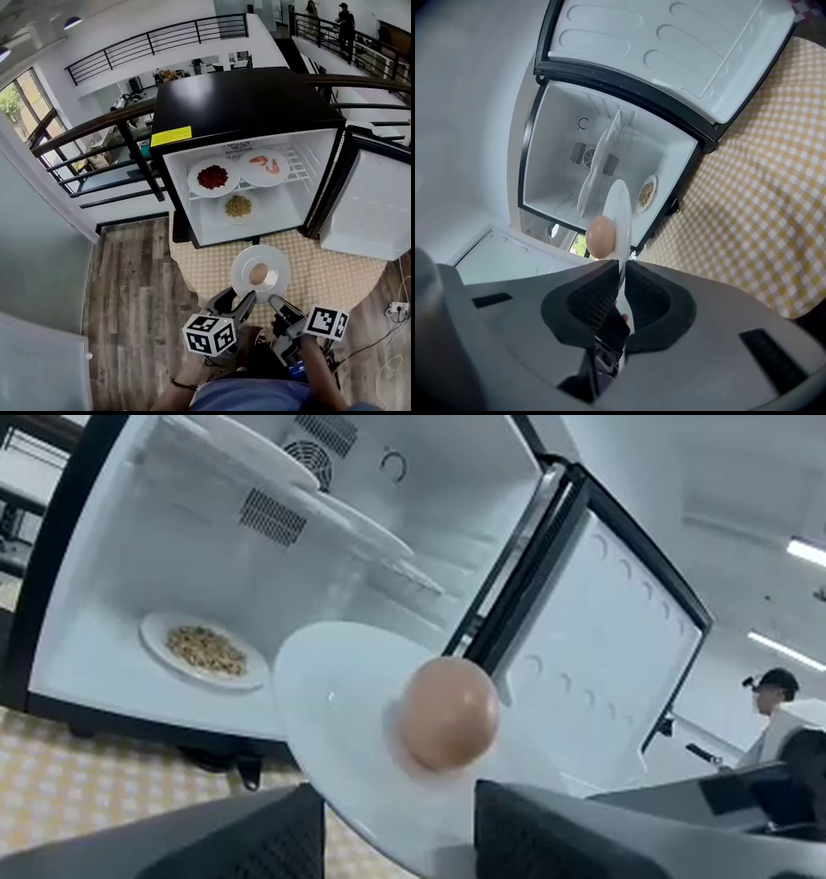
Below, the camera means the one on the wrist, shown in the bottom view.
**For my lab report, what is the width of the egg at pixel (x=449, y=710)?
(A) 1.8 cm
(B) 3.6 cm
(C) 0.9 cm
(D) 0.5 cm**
(B)

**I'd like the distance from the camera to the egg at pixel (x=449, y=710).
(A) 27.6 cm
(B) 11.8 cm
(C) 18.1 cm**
(B)

